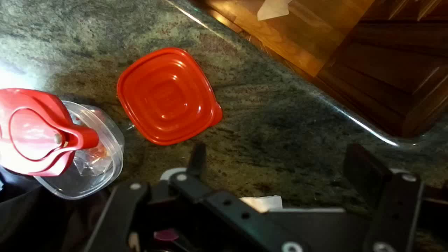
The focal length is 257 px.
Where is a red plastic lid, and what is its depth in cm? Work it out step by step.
Pixel: (168, 97)
Opposite edges: (144, 56), (190, 138)
Size in pixels = sqrt((190 - 144)**2 + (138 - 56)**2) = 94 px
True size ~ 15.9 cm
Distance = focal length * true size / size in pixels = 257 * 15.9 / 94 = 43.5 cm
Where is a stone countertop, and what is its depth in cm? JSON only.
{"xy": [276, 115], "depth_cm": 44.5}
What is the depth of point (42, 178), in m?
0.438
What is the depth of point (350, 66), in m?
0.934
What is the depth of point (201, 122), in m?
0.449
